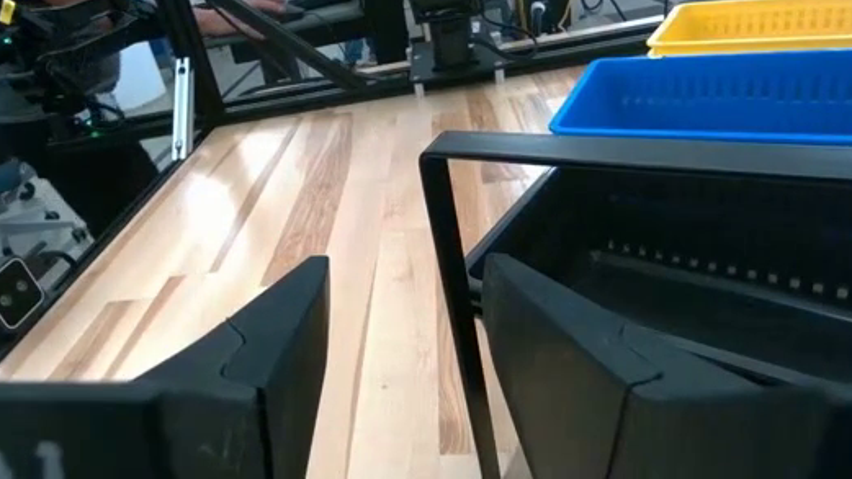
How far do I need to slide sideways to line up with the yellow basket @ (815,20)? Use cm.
Right: 30.5 centimeters.
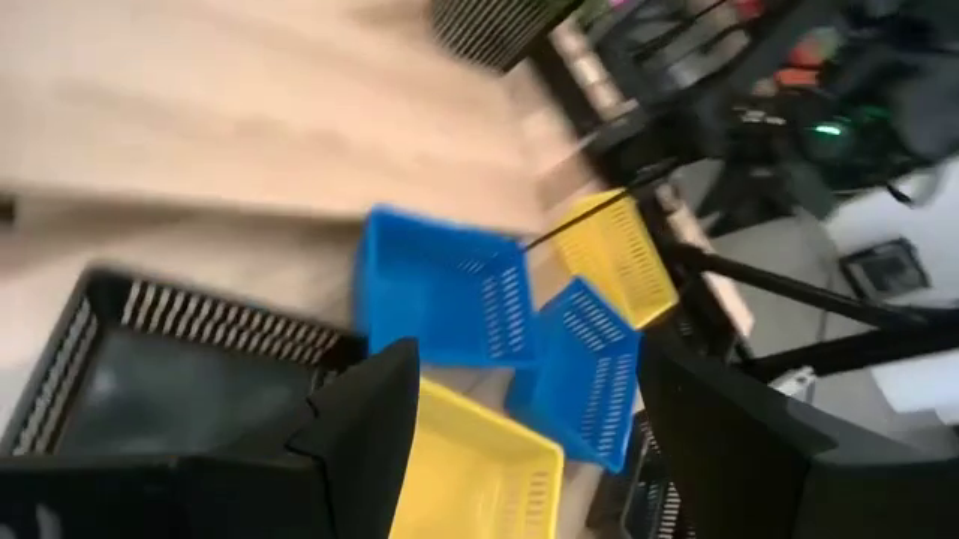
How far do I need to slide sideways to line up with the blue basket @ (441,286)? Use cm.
Left: 5.0 centimeters.
